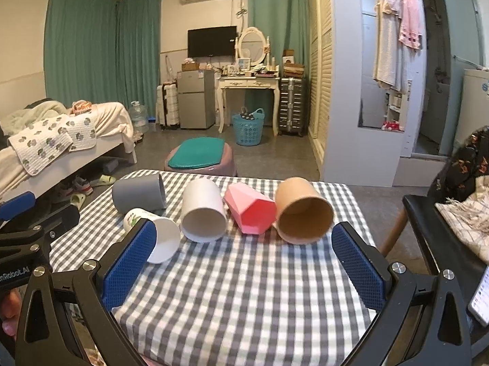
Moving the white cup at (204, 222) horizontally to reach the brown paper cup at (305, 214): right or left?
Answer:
Right
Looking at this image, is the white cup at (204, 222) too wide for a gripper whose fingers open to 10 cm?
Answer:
No
